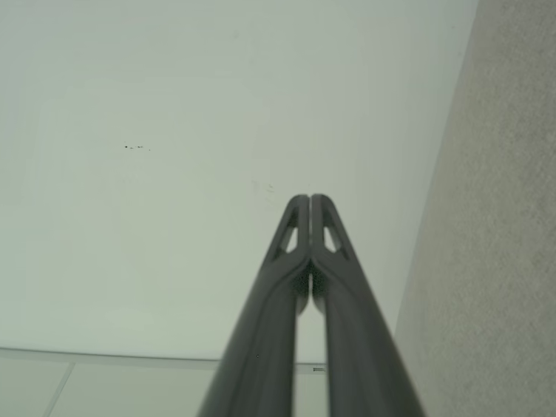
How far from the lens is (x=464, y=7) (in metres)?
0.465

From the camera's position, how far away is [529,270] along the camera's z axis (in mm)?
219

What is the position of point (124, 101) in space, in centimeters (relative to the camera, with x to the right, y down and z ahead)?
(-26.4, -18.5, 63.1)

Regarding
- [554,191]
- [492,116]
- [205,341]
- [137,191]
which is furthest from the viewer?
[205,341]

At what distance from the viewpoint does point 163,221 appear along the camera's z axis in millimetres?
808

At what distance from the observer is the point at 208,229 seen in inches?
31.95

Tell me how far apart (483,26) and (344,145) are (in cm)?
36.0

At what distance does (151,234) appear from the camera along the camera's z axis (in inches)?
33.13

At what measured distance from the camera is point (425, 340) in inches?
17.19

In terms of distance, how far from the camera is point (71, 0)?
0.531 meters

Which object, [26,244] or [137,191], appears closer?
[137,191]

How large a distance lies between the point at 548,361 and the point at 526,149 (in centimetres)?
13.0

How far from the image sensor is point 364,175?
0.671m

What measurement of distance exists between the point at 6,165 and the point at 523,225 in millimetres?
896

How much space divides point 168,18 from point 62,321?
98.3 centimetres

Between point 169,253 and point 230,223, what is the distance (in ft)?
0.623

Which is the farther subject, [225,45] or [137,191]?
[137,191]

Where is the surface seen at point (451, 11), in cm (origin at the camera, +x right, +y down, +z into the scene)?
(24.4, -27.9, 47.1)

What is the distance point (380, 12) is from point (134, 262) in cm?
77.0

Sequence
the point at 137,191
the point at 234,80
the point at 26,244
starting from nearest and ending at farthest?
the point at 234,80, the point at 137,191, the point at 26,244

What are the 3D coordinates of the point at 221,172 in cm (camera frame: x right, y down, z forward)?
(-10.9, -7.0, 70.5)

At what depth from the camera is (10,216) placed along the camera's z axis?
0.856 m

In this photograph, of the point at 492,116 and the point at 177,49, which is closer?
the point at 492,116
